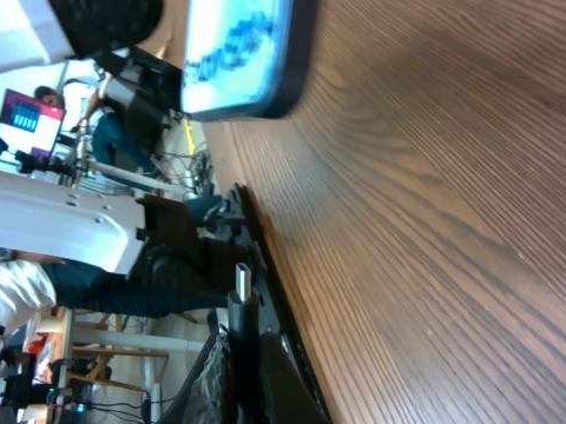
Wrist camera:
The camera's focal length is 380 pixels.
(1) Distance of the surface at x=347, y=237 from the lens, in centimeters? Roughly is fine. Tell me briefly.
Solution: In camera coordinates, the surface at x=347, y=237 has a depth of 38 cm.
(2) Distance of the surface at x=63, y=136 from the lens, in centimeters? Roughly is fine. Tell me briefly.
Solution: In camera coordinates, the surface at x=63, y=136 has a depth of 225 cm.
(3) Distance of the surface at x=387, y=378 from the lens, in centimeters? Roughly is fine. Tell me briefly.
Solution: In camera coordinates, the surface at x=387, y=378 has a depth of 31 cm.
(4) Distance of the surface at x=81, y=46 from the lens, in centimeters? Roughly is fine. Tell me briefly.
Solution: In camera coordinates, the surface at x=81, y=46 has a depth of 22 cm.
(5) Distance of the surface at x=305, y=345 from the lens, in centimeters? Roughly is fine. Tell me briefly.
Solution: In camera coordinates, the surface at x=305, y=345 has a depth of 38 cm.
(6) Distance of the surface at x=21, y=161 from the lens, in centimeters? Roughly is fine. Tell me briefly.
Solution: In camera coordinates, the surface at x=21, y=161 has a depth of 208 cm.
